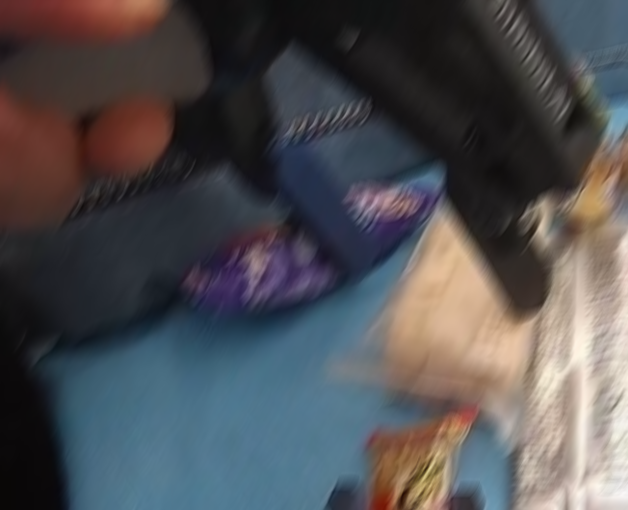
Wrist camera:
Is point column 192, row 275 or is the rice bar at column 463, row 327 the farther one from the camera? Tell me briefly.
I think point column 192, row 275.
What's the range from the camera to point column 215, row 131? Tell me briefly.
Estimated at 20.6cm.
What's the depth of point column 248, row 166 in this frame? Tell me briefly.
I'd say 21.5cm.
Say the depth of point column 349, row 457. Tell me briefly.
Depth: 19.2cm.
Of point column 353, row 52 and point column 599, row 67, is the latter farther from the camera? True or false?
true
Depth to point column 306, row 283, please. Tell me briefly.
About 24.2cm from the camera.
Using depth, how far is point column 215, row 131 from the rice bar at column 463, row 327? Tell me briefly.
About 9.1cm.
